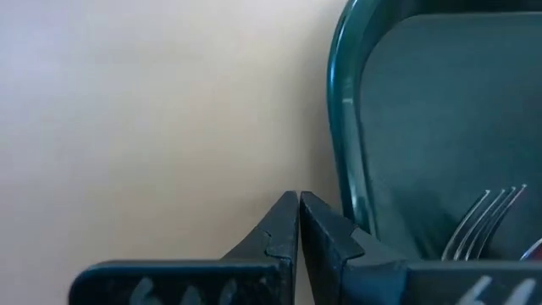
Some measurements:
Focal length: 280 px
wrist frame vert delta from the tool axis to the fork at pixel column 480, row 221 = Down by 2.3 cm
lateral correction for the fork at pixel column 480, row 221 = Right by 9.4 cm
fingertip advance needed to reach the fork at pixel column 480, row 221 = 2.1 cm
